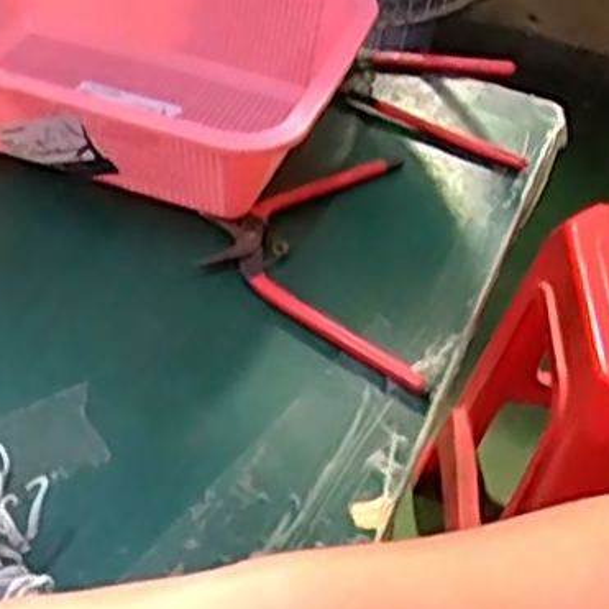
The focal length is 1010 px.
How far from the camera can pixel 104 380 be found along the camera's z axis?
44.8 centimetres

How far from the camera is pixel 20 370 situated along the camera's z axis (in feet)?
1.474

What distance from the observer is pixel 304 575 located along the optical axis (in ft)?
0.930

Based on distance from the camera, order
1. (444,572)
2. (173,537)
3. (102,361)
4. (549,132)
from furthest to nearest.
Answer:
(549,132), (102,361), (173,537), (444,572)

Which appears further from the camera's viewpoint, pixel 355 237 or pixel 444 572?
pixel 355 237

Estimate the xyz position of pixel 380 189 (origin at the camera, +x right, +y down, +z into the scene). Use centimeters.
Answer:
(4.2, -6.5, 57.0)

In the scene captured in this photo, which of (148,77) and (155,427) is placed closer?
(155,427)

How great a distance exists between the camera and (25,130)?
0.520 meters

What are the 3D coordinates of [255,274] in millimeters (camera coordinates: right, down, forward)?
(-25, -15, 503)

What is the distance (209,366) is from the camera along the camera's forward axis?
465mm

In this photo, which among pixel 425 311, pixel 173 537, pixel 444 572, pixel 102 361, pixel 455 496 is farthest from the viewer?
pixel 455 496

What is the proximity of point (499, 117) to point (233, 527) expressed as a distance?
0.341 meters

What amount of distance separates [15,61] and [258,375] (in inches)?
11.88

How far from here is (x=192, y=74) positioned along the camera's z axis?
0.632 metres

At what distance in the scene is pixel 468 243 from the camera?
557 mm

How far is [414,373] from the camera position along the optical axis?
1.526 feet

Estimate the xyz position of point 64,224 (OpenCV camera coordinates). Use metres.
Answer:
(-0.124, -0.042, 0.517)

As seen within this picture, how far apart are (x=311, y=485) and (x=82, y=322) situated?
0.441 feet

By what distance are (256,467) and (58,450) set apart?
0.084 metres

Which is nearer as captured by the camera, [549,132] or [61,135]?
[61,135]

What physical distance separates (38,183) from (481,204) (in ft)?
0.812

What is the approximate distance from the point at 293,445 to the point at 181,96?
0.922ft

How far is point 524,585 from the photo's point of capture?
0.300 m
